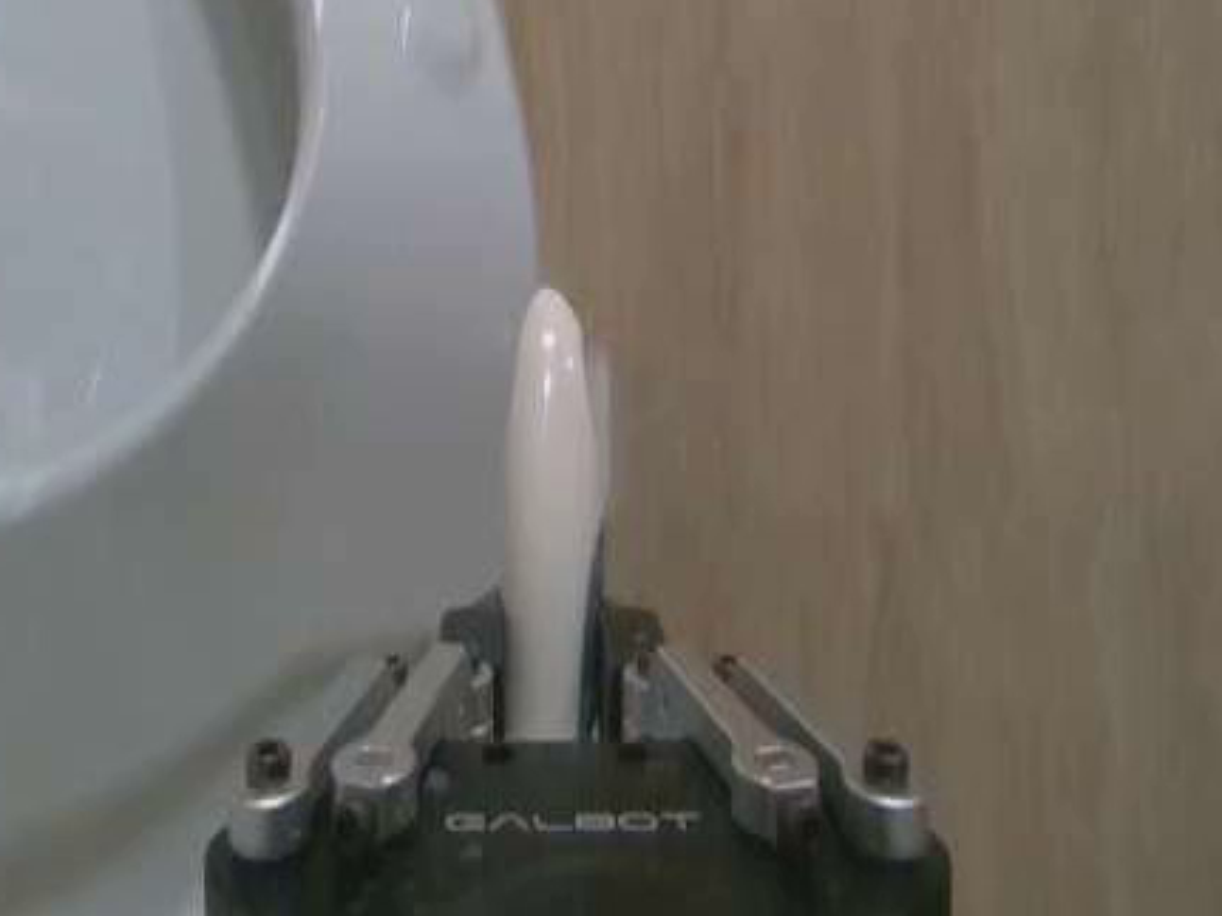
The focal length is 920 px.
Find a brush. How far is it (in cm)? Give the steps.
Location: (554, 506)
Opposite edges: (507, 515), (603, 517)
Size in pixels = √((603 - 507)² + (517 - 515)²) = 96 px
Physical size ≈ 2.1 cm
Distance = focal length · physical size / size in pixels = 920 · 2.1 / 96 = 20.1 cm
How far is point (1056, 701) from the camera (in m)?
0.485
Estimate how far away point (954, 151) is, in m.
0.548
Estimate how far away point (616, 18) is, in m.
0.780
